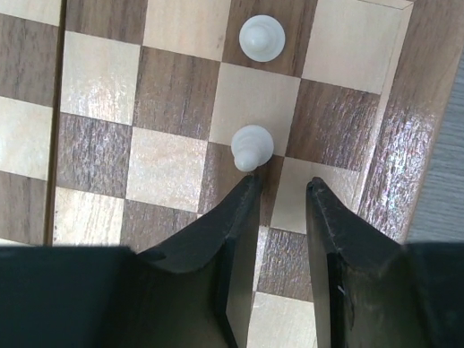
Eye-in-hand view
Question: From the camera, how far is the wooden chessboard near (85, 100)? (in mm)
Answer: 146mm.

Question: the cream-white pawn near (252, 146), width
(in mm)
Answer: 16mm.

Question: What's the range from the camera to the cream-white pawn near (252, 146)? (in mm)
Answer: 142mm.

